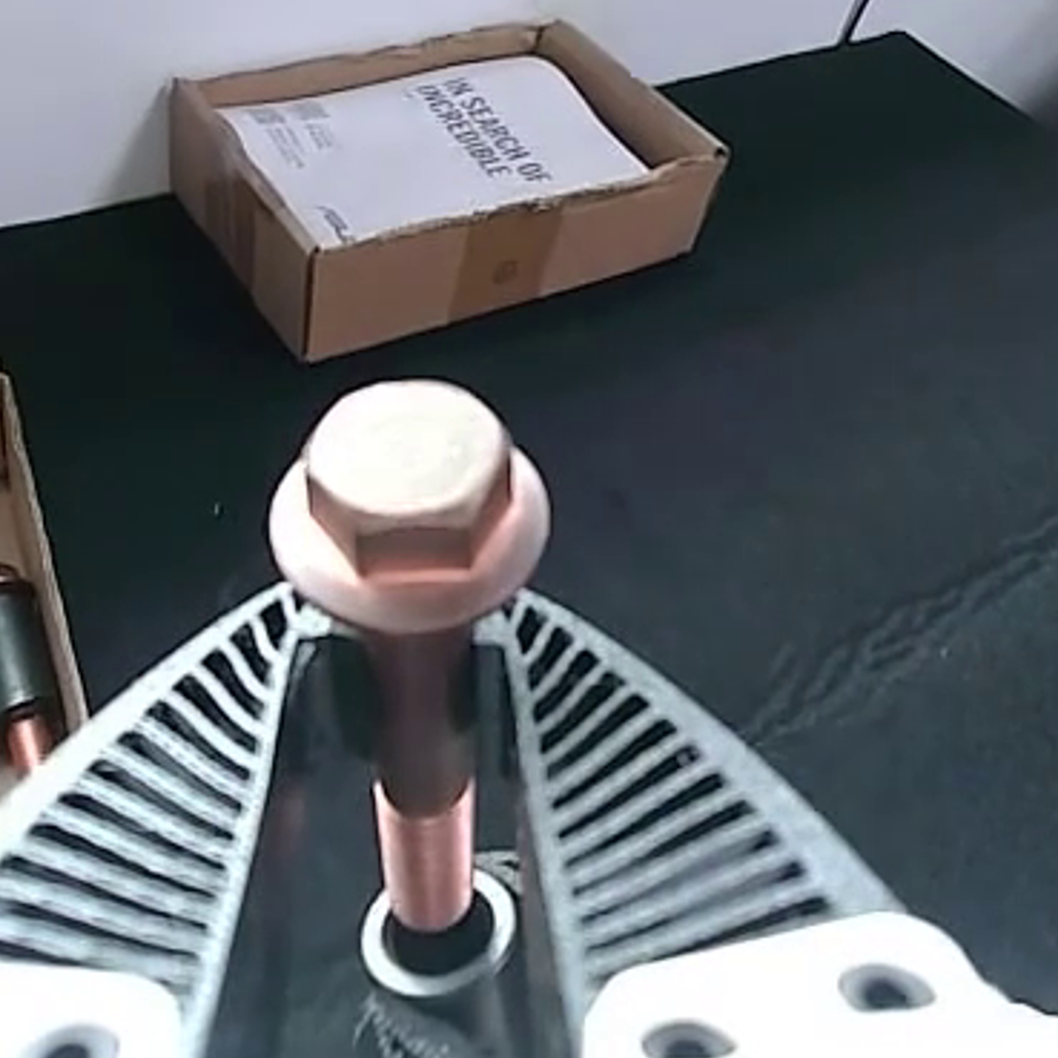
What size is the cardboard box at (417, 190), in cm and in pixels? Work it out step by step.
Actual size ≈ 20.7 cm
Opposite edges: (200, 228), (715, 139)
Size in pixels = √((715 - 200)² + (228 - 139)²) = 523 px
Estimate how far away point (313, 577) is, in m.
0.107
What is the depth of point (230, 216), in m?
0.472
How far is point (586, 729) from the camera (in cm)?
10.4
